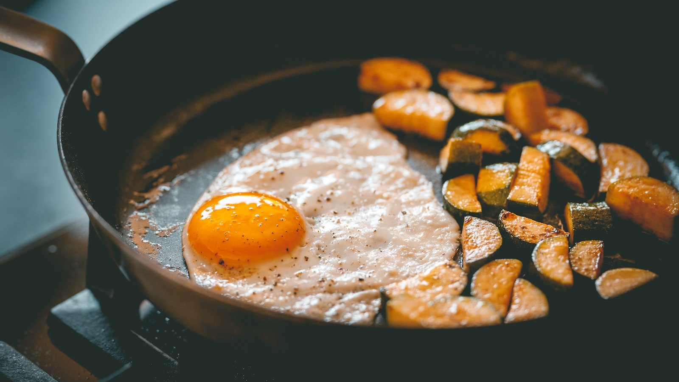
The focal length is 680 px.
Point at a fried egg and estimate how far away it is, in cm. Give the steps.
Location: (318, 221)
Endpoints: (182, 242), (441, 205)
Apparent size = sqrt((441 - 182)**2 + (242 - 205)**2) = 262 px
Real size ~ 9.7 cm
Distance = focal length * real size / apparent size = 680 * 9.7 / 262 = 25.2 cm
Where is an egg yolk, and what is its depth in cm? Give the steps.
Location: (245, 228)
Endpoints: (186, 229), (304, 226)
Apparent size = sqrt((304 - 186)**2 + (229 - 226)**2) = 118 px
Real size ~ 4.2 cm
Distance = focal length * real size / apparent size = 680 * 4.2 / 118 = 24.2 cm
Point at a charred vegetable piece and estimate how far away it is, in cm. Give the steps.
Location: (441, 312)
Endpoints: (385, 310), (499, 313)
Apparent size = sqrt((499 - 385)**2 + (313 - 310)**2) = 114 px
Real size ~ 3.5 cm
Distance = focal length * real size / apparent size = 680 * 3.5 / 114 = 20.9 cm
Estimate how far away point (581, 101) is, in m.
0.341
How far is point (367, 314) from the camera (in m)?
0.226
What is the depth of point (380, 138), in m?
0.311
